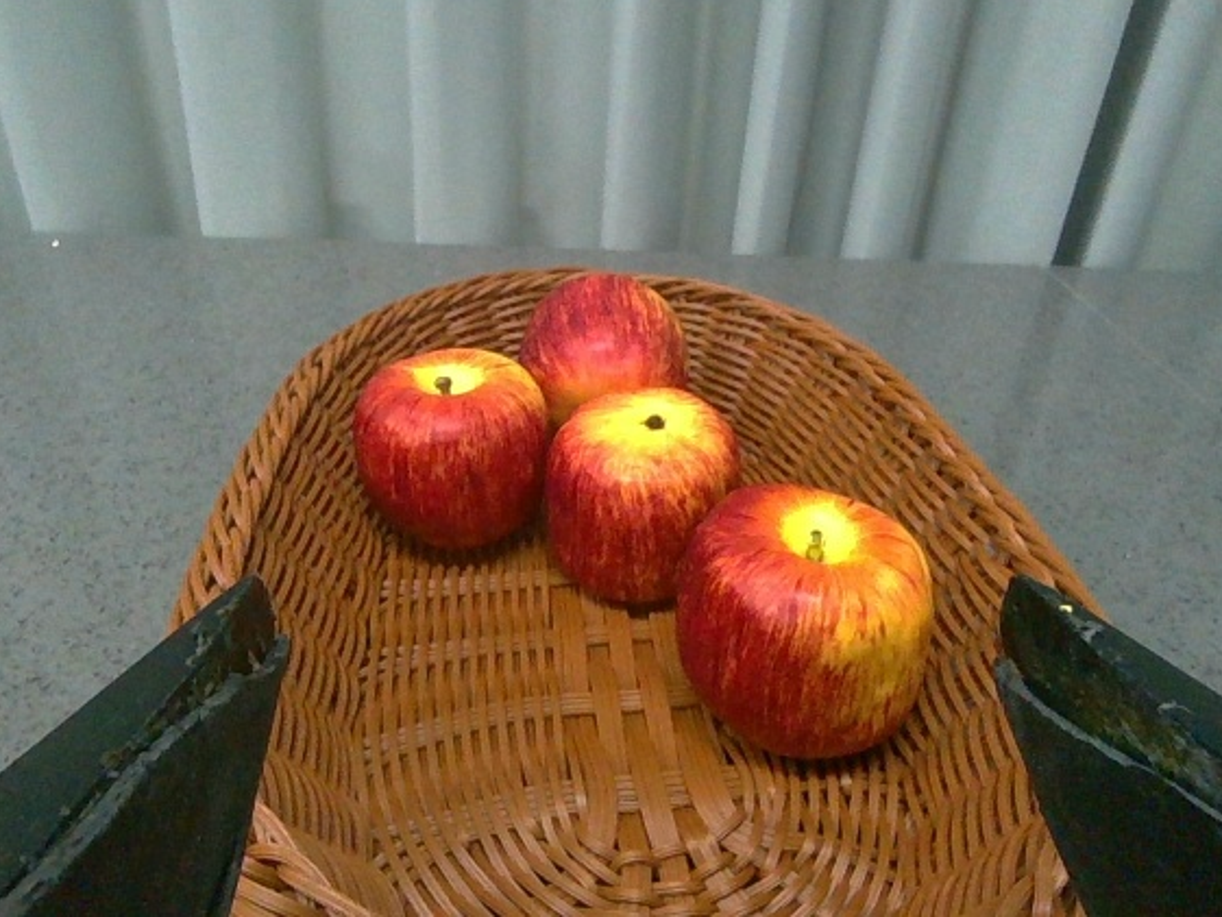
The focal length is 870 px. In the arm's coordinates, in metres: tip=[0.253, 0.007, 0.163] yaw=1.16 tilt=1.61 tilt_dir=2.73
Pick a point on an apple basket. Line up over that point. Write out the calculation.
Apple basket: pixel (493, 743)
Where the gripper would land: below the picture
Offset right in the picture: about -0.020 m
Offset up in the picture: about 0.096 m
Picture right, in the arm's axes = (cos(yaw), sin(yaw)) = (cos(1.16), sin(1.16)) = (0.399, 0.917)
Picture up, in the arm's axes = (-sin(yaw), cos(yaw)) = (-0.917, 0.399)
Move = offset right * picture right + offset up * picture up = -0.020 * (0.399, 0.917) + 0.096 * (-0.917, 0.399) = (-0.096, 0.020) m
Goal = tip + move = (0.253, 0.007) + (-0.096, 0.020) = (0.157, 0.027) m
Length of the move = sqrt((-0.096)^2 + 0.020^2) = 0.098 m
Lined up to begin with (within 0.02 m)? 0.098 >= 0.02, so no
